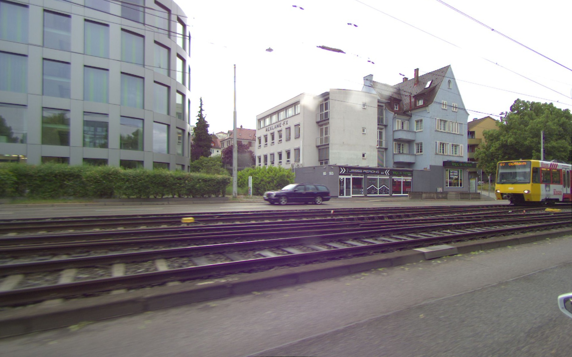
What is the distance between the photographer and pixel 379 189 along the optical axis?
113ft

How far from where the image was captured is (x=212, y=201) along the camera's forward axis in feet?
64.8

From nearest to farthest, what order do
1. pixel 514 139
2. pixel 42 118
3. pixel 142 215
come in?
pixel 142 215 < pixel 42 118 < pixel 514 139

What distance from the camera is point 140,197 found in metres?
18.2

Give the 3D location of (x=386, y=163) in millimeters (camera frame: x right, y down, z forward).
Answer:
(13628, -2346, 40647)

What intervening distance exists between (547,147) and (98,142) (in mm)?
66434

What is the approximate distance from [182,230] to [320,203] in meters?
12.7

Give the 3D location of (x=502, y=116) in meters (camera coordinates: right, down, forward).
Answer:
(41.22, -11.94, 56.47)

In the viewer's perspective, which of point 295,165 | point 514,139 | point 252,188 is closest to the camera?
point 252,188

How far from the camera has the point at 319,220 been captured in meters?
11.2

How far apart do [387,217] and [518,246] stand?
14.7ft

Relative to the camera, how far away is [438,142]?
40.7 m

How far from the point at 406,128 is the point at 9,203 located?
40.0 m

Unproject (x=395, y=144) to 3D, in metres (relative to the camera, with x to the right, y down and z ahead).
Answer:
(14.94, -4.89, 40.86)

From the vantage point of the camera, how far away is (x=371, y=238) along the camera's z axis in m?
7.88

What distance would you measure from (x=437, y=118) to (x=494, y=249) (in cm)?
3794

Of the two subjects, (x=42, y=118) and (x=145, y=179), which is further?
(x=42, y=118)

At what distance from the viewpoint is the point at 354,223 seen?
10.1 meters

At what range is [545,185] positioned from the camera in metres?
23.0

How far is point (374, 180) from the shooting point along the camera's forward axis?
3375cm

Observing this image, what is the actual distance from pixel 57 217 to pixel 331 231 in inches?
384

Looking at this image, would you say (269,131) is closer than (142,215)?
No

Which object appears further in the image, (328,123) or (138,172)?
(328,123)
